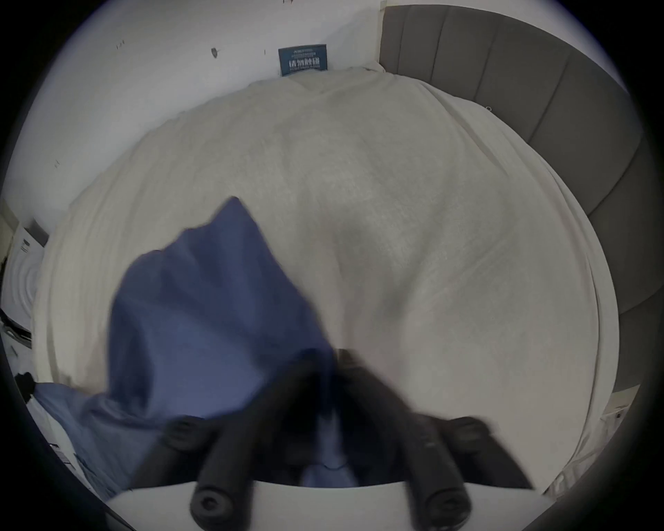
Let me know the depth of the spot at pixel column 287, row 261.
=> About 13 cm
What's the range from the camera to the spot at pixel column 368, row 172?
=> About 16 cm
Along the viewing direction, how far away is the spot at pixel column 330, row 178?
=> About 16 cm
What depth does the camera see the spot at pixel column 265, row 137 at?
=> About 20 cm
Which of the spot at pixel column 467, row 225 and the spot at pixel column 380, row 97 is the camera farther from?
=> The spot at pixel column 380, row 97
